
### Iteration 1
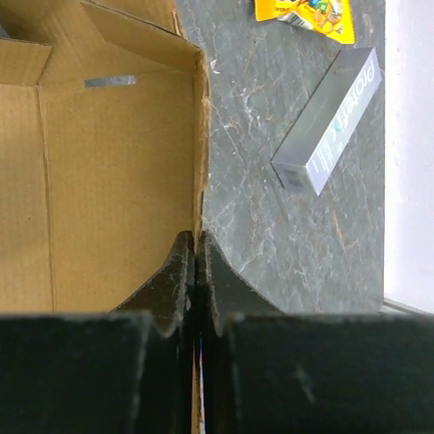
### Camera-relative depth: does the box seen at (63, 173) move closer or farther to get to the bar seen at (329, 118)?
Farther


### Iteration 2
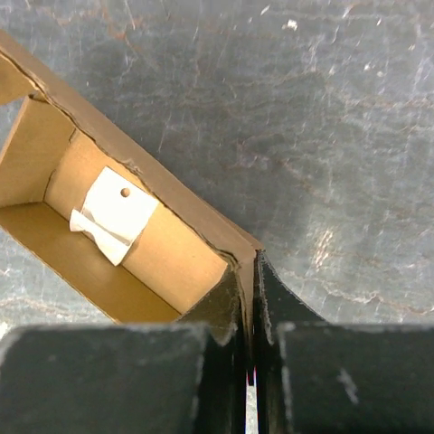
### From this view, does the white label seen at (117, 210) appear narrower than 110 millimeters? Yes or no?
Yes

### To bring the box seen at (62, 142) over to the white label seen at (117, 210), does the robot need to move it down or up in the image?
Down

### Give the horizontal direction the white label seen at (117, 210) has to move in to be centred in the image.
Right

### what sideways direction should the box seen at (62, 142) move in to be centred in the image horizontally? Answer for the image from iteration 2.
Right

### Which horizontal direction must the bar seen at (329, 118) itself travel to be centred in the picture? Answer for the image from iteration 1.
Left

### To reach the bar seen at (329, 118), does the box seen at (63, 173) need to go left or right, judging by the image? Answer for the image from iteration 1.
Right

